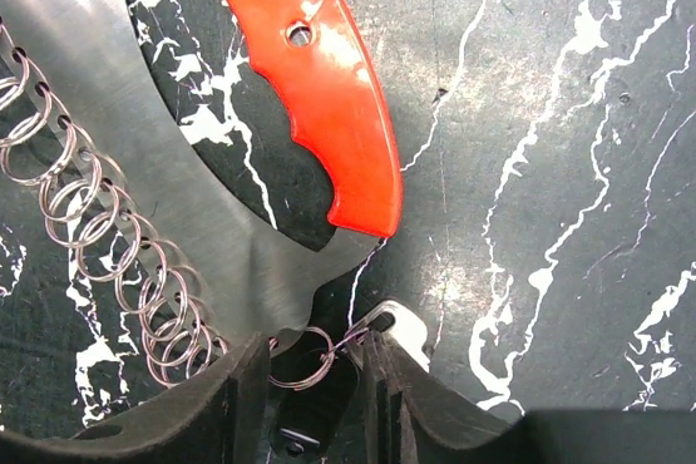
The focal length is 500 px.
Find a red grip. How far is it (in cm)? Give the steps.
Pixel: (325, 83)
Opposite edges: (288, 113), (374, 72)
Size in the image = √((374 - 288)² + (113 - 72)²) = 95 px
True size ≈ 2.5 cm
Depth = focal length · true size / size in the image = 500 · 2.5 / 95 = 13.2 cm
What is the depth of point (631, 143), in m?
0.139
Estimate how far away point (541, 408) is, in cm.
16.7
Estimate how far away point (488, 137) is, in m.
0.140
